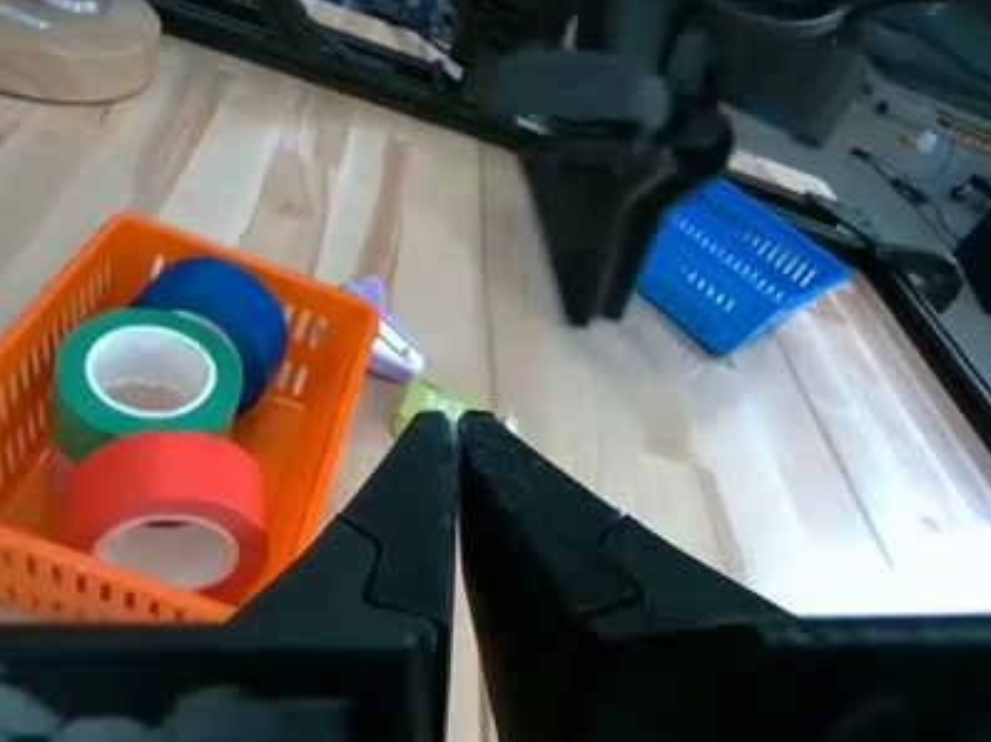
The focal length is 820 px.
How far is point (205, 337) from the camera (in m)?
0.29
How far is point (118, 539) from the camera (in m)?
0.23
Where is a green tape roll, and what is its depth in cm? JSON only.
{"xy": [145, 362], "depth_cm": 27.6}
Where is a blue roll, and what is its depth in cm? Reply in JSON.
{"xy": [207, 287], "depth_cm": 30.1}
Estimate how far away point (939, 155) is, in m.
3.99
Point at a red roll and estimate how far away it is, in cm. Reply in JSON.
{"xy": [168, 486], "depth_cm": 22.4}
